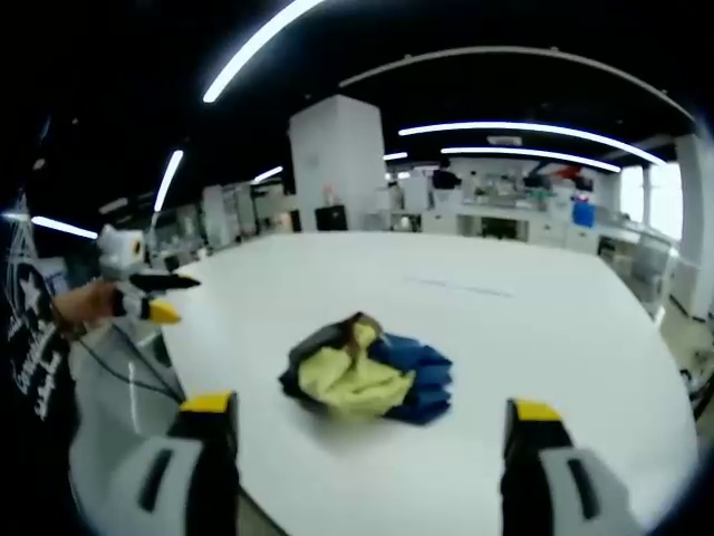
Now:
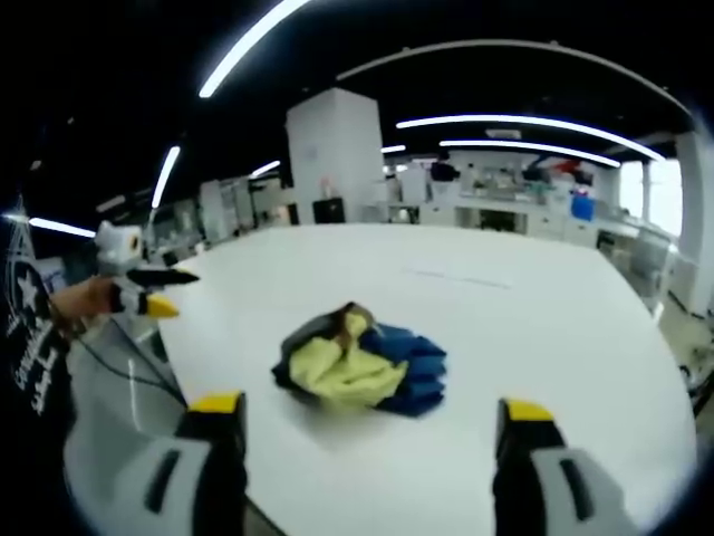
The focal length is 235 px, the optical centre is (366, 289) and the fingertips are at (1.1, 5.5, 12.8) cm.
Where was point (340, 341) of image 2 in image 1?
[349, 350]
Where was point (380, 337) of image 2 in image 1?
[388, 347]
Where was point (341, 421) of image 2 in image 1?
[350, 429]
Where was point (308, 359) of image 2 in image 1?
[317, 368]
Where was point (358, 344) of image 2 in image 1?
[367, 354]
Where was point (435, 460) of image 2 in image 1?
[442, 466]
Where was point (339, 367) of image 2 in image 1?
[349, 377]
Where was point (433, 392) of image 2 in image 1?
[439, 401]
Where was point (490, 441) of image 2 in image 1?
[498, 442]
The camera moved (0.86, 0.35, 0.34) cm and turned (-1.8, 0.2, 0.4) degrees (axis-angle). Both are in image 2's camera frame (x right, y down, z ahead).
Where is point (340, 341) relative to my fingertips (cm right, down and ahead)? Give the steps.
In image 1: (349, 350)
Lens distortion: small
With the camera's turn undone = (349, 350) rotated by (1.8, -0.2, -0.4) degrees = (349, 342)
Parallax in x = 349 − 340 = 9 px, too small to triangulate
Depth by eye ≈ 24.3 cm
Right of the camera = (x − centre x) × depth / focal length = (340 − 366) × 24.3 / 235 = -2.7 cm
Down from the camera = (y − centre y) × depth / focal length = (341 − 289) × 24.3 / 235 = 5.4 cm
From the fingertips = (right, down, depth) − fingertips = (-2.7, 5.4, 24.3) − (1.1, 5.5, 12.8) = (-3.8, -0.1, 11.5) cm
Would closing now pinch that exact spot? no
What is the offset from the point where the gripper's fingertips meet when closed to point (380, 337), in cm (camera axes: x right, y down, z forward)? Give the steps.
In image 1: (388, 347)
Lens distortion: small
With the camera's turn undone = (388, 347) rotated by (1.8, -0.2, -0.4) degrees = (387, 339)
Parallax in x = 387 − 380 = 7 px, too small to triangulate
Depth by eye ≈ 27.4 cm
Right of the camera ≈ 1.8 cm
Down from the camera ≈ 5.6 cm
From the fingertips = (right, down, depth) − fingertips = (1.8, 5.6, 27.4) − (1.1, 5.5, 12.8) = (0.7, 0.1, 14.6) cm
Would closing now pinch that exact spot? no
